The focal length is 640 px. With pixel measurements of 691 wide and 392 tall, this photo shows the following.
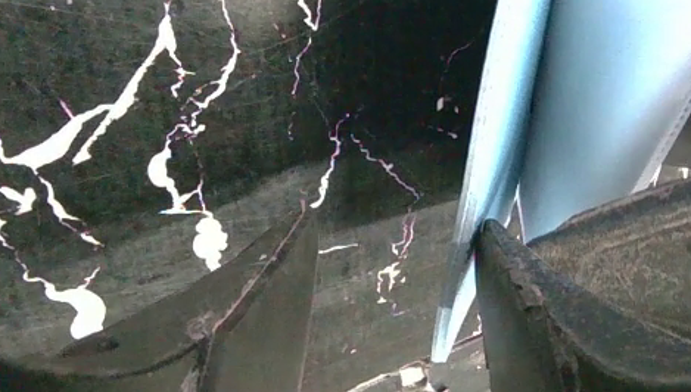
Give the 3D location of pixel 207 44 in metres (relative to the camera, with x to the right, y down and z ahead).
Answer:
(-0.029, -0.032, 0.135)

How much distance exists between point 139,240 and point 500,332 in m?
0.089

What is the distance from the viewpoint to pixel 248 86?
145 mm

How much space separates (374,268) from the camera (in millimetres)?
202

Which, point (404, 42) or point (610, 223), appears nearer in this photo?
point (610, 223)

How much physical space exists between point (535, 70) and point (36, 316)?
0.435 ft

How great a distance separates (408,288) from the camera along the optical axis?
0.709ft

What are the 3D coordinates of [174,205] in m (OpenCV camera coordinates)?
(-0.040, 0.002, 0.156)

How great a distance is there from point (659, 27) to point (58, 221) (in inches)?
5.24

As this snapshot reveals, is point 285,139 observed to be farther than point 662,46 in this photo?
Yes

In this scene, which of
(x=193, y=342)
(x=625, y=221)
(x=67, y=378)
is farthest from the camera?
(x=625, y=221)

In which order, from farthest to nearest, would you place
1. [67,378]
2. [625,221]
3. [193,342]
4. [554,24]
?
1. [554,24]
2. [625,221]
3. [193,342]
4. [67,378]

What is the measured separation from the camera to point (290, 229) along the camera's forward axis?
0.434ft

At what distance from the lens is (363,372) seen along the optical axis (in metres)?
0.235

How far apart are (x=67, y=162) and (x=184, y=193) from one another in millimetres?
27

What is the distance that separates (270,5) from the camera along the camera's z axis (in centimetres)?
13.5

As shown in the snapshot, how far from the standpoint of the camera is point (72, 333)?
0.544 feet

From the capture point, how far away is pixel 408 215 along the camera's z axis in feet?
0.639

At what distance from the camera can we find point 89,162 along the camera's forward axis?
14.0cm

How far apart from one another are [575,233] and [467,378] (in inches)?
6.62

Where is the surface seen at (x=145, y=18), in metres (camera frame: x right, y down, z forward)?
(-0.039, -0.035, 0.126)

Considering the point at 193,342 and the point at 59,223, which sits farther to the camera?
the point at 59,223

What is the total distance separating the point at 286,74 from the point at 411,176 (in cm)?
5.5
